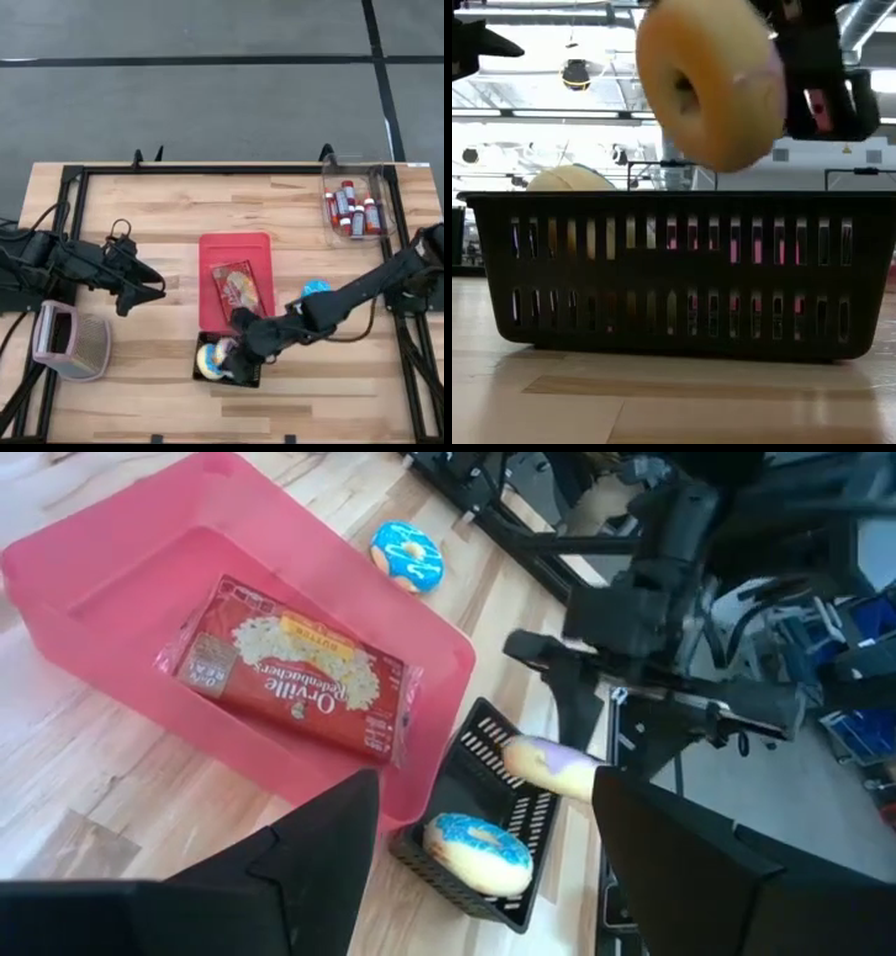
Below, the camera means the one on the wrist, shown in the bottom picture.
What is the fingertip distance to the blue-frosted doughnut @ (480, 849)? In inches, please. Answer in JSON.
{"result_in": 8.4}

